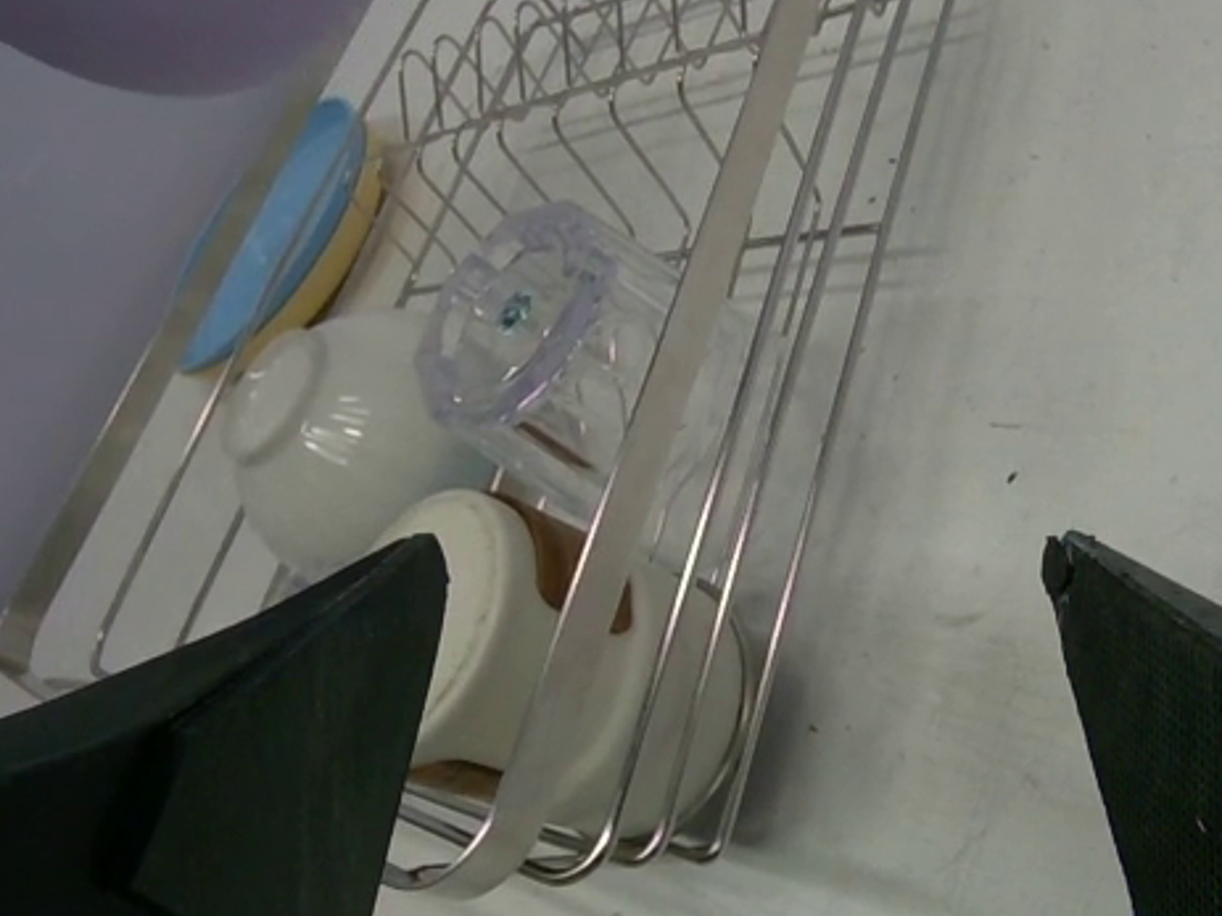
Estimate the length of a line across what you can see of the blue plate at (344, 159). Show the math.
Real span: about 17.5 cm
Opposite edges: (223, 358), (356, 111)
Apparent span = sqrt((356 - 223)^2 + (358 - 111)^2) = 281 px
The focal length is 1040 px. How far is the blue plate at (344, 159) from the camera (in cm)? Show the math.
Depth = focal length * real span / apparent span = 1040 * 17.5 / 281 = 64.8 cm
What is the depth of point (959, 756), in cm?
26.4
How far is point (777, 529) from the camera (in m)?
0.332
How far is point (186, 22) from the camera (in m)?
0.277
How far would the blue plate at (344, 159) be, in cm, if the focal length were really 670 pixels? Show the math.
Depth = focal length * real span / apparent span = 670 * 17.5 / 281 = 41.7 cm
